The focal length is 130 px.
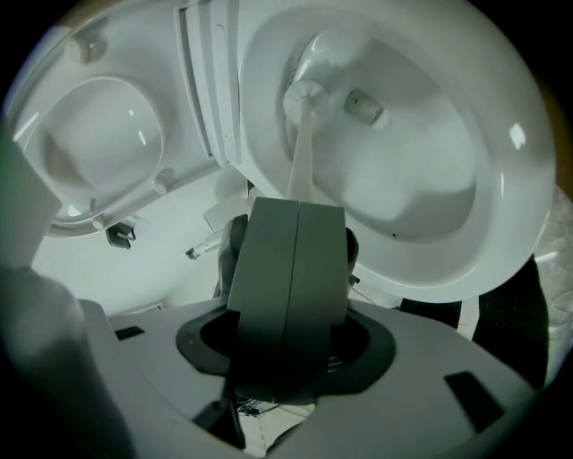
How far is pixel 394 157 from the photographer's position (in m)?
0.241

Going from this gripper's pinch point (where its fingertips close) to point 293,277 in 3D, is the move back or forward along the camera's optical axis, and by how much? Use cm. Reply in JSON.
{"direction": "back", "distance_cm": 3.2}

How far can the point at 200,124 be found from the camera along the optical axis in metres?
0.212

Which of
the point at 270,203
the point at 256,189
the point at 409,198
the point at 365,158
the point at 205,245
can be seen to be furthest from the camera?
the point at 256,189

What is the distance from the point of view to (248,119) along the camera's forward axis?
0.687ft

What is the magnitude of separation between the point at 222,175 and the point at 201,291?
2.312 meters

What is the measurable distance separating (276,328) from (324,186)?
1.003 feet

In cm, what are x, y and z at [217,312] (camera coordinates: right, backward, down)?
(-4.2, -6.8, 5.0)

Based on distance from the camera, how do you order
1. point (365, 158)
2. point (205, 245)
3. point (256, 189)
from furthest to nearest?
point (256, 189)
point (205, 245)
point (365, 158)

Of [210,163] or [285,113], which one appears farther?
[210,163]

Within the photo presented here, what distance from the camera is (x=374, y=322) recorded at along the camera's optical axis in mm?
61

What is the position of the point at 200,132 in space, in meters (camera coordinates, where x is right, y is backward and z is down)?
(-0.188, -0.227, -0.207)

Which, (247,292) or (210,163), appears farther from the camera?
(210,163)

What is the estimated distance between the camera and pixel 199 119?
0.202m

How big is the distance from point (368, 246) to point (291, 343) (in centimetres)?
21.9

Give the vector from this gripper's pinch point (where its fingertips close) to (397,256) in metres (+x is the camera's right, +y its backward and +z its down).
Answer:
(0.193, -0.083, -0.005)

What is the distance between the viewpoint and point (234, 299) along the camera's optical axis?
0.069 metres

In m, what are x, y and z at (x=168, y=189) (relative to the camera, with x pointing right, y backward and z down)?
(-0.299, -0.272, -0.098)

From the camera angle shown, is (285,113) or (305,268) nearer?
(305,268)

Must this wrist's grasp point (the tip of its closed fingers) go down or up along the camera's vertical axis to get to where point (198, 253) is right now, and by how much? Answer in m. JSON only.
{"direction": "down", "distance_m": 0.145}

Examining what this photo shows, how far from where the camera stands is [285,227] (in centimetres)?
8.7

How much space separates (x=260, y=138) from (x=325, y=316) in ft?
1.019

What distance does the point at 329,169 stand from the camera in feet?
1.008

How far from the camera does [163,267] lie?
4.047ft

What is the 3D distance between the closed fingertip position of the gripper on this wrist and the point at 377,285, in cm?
19.8

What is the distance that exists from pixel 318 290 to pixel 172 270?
7.093 ft

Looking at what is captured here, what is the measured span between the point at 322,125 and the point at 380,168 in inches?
6.89
